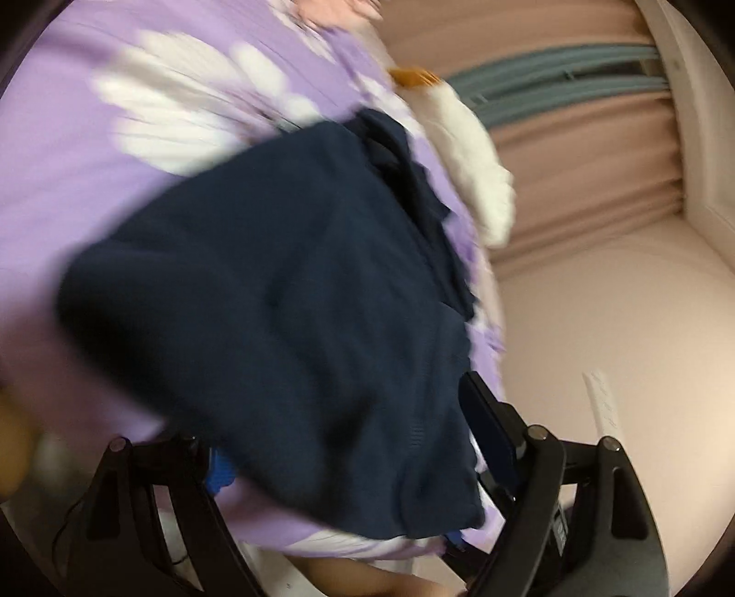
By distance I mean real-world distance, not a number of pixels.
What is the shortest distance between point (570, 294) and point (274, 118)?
1.730 m

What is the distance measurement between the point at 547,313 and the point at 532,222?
544mm

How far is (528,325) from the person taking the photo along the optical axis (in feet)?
4.598

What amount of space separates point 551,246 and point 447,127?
1.290 metres

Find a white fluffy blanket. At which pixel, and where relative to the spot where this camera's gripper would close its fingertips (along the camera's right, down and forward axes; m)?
[473, 152], offset (0.295, -0.440, 0.535)

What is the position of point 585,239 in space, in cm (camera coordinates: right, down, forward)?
(142.3, -38.3, 140.2)

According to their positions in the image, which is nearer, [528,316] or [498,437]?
[498,437]

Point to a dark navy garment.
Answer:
[294, 312]

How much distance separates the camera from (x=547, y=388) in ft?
3.573

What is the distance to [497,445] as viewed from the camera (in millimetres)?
75

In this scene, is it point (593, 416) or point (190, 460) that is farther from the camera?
point (593, 416)

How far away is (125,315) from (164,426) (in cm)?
4.5

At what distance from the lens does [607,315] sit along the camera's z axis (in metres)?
1.100

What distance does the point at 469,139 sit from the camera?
0.654 metres

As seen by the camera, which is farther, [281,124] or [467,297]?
[467,297]

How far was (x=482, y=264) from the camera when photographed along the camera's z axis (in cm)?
78.1

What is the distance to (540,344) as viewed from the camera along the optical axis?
50.25 inches

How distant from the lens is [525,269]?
1.649 meters

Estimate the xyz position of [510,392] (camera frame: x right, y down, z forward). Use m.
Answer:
(0.699, 0.460, 1.202)
